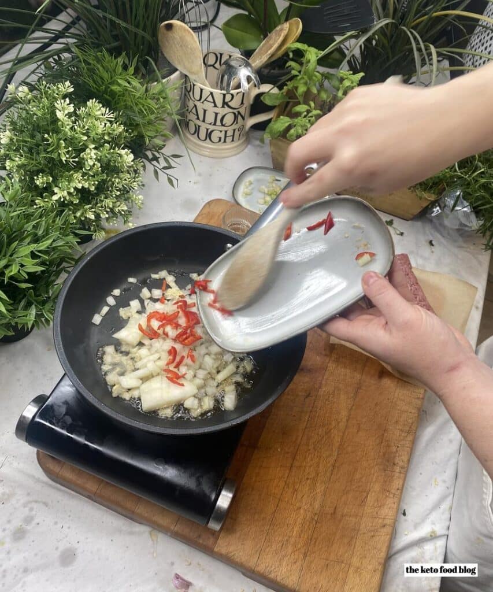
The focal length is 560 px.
**How far off is the grey ceramic plate at (304, 276) from whoever took this picture, in cm? Digits only.**
57.4

**Estimate the camera's range to the wooden spoon at (257, 252). [cm] Digits only.**
53.0

**What depth would a depth sensor at the camera report for the point at (189, 239), in cm? Digits only.**
64.0

**Depth to the point at (467, 393), please. [cm] Digits only.**
46.8

**how much further is the ceramic utensil jar at (218, 114) than the pink meat on board at (407, 281) from the cam
[cm] Digits only.**
20.3

**From the viewpoint of this shot, is the point at (10, 251) under 100 centimetres away? Answer yes or no.**
yes

**Distance of the point at (294, 244) from the lens, in cm? Digits only.**
58.9

**Estimate how far the pink meat on board at (407, 281) lies from the ceramic utensil jar at (218, 114) in the physical scene. [cm] Digits only.**
37.1

